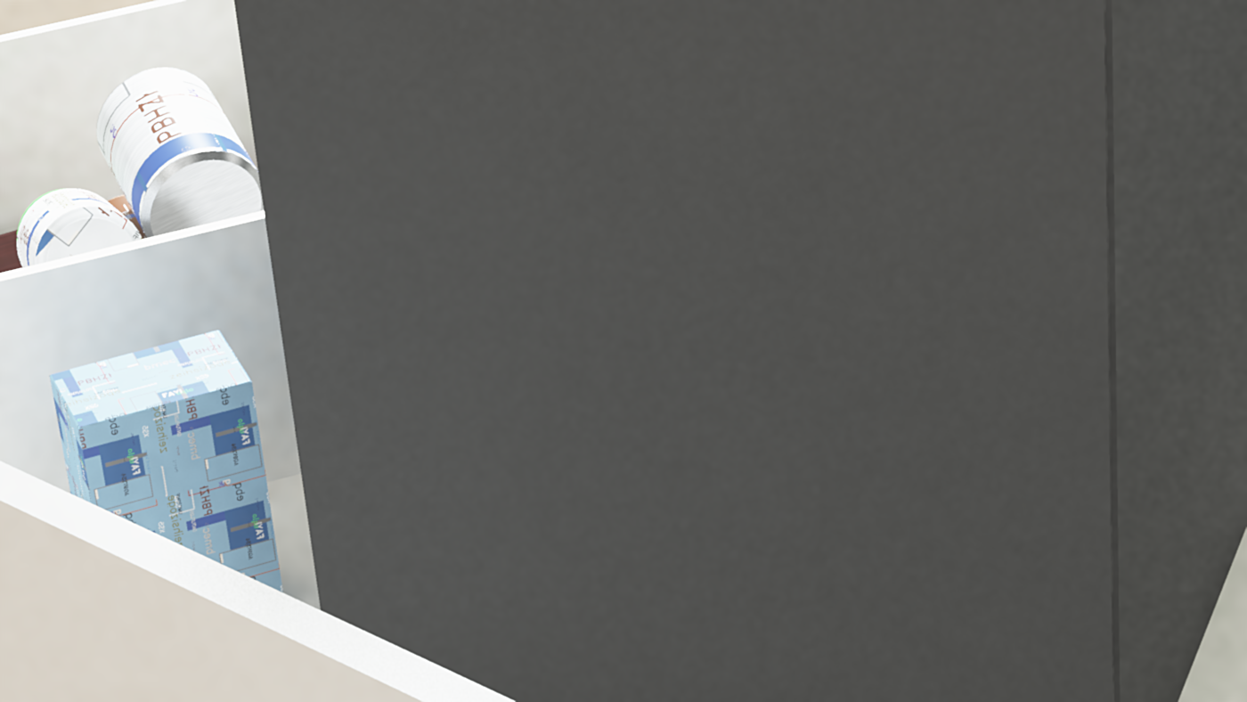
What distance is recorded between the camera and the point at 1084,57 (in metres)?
1.66

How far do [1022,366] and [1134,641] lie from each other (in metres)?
0.18

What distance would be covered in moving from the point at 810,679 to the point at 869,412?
0.17m

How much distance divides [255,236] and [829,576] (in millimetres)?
453

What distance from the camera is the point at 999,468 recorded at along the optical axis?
1.79 meters

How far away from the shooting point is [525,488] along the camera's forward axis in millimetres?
1896

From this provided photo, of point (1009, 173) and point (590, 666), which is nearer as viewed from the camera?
point (1009, 173)

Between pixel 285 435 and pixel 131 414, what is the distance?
0.22m

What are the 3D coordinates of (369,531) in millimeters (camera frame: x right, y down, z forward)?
(-128, 91, 1946)

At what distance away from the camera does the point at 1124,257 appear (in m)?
1.73

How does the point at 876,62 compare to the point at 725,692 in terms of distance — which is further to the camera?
the point at 725,692

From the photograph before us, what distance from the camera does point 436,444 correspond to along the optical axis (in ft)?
6.24

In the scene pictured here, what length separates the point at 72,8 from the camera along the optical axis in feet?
10.13

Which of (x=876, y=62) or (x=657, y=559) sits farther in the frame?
(x=657, y=559)

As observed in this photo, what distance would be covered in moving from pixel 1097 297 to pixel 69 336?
662mm

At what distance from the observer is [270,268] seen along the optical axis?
7.087 feet

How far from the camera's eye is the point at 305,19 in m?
1.80

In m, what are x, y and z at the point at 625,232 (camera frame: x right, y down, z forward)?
(0.001, -0.055, 1.796)

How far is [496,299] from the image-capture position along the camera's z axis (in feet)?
6.04

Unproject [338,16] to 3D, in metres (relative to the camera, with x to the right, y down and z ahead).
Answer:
(-0.132, -0.155, 1.789)

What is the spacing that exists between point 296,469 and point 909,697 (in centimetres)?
48.9
